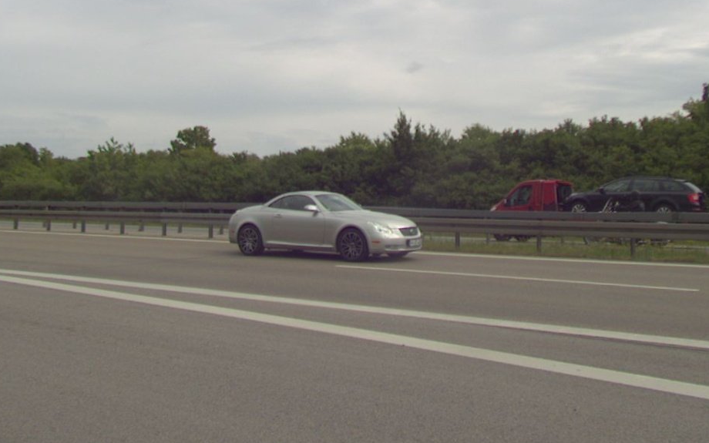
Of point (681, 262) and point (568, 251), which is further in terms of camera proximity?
point (568, 251)

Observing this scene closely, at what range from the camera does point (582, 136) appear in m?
40.3

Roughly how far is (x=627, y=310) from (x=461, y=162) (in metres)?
30.8

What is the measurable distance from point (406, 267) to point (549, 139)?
86.4 feet

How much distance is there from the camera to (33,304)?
9723 millimetres

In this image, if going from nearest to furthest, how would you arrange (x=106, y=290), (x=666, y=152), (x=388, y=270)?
(x=106, y=290) → (x=388, y=270) → (x=666, y=152)

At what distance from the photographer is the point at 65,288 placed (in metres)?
11.2

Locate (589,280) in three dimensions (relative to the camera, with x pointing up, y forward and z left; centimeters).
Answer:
(-87, 1184, -356)

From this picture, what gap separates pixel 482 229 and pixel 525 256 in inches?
47.8

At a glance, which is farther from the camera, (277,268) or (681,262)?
(681,262)

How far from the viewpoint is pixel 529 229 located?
16889 mm

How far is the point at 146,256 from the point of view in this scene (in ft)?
56.1

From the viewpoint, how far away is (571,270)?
13691 millimetres

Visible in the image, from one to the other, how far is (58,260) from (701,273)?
12338 mm

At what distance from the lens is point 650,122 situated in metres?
36.5

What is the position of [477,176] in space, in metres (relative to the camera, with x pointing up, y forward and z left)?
(2.33, 40.51, -6.44)

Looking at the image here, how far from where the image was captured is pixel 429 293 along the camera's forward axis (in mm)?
10324

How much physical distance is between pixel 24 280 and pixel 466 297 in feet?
22.9

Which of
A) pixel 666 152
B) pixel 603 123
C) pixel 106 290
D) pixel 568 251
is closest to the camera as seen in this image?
pixel 106 290

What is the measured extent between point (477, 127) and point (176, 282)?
1965 inches

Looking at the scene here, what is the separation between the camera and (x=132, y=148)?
77.8 metres

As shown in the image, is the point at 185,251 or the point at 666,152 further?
the point at 666,152

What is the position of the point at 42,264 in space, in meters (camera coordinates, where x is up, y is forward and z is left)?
(-0.82, 15.07, 6.14)
